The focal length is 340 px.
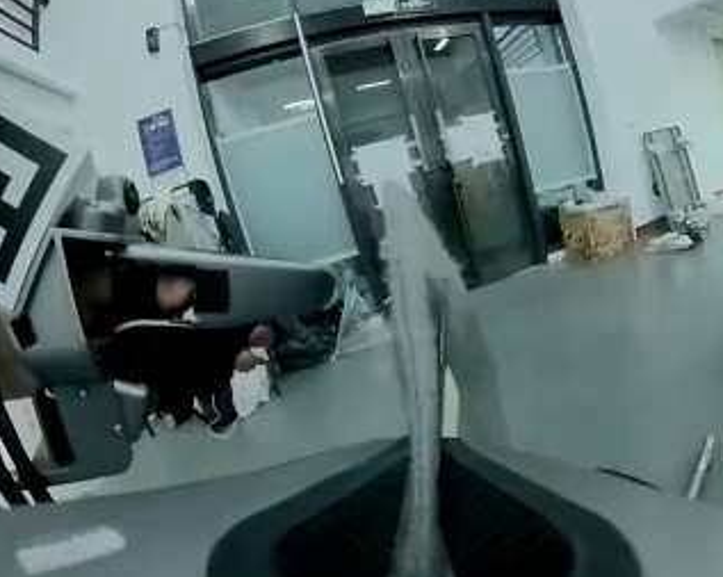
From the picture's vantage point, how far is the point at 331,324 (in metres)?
3.002

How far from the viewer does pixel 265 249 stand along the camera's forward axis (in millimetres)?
3019

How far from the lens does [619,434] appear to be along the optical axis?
994mm

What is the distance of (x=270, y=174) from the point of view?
9.480 ft

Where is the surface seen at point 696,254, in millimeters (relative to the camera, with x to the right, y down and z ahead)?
(2707, -259, 1980)

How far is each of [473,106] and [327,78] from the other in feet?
4.338

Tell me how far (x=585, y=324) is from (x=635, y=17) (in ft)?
11.546

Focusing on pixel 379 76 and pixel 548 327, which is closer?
pixel 548 327

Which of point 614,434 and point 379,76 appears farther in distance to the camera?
point 379,76

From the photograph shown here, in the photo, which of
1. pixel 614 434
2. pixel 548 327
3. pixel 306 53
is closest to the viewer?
pixel 614 434

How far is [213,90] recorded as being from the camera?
2.710 metres

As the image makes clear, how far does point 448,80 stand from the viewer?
8.960 ft

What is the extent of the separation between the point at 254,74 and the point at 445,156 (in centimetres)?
182.4

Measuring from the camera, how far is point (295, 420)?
206.4 cm

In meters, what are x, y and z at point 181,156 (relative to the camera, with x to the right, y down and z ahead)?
(-1.392, -0.967, 2.474)

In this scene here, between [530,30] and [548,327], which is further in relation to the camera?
[530,30]

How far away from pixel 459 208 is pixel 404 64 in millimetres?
1382

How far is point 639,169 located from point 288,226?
3.534 metres

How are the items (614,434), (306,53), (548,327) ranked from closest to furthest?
(614,434) < (548,327) < (306,53)

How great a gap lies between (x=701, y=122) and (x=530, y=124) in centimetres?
238.6

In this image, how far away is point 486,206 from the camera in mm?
3001

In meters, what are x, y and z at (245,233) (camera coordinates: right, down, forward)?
(-1.005, -0.459, 2.978)

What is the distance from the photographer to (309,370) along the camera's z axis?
2.734 meters
